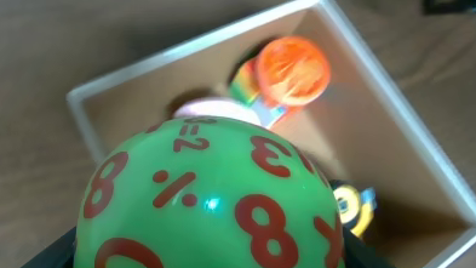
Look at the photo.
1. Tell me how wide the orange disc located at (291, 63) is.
Just about 5.3 cm.
